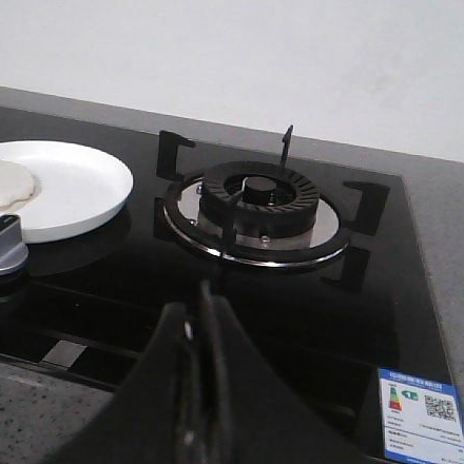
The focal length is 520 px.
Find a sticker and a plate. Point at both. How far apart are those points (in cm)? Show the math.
Sticker: pixel (424, 432), depth ≈ 29.0 cm
Plate: pixel (83, 184), depth ≈ 51.7 cm
Difference across the image ≈ 27.5 cm
Depth difference = 51.7 - 29.0 = 22.7 cm
Distance = sqrt(difference across the image^2 + depth difference^2) = sqrt(27.5^2 + 22.7^2) = 35.7 cm
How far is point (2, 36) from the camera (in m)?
0.79
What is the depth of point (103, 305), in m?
0.36
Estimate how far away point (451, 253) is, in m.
0.48
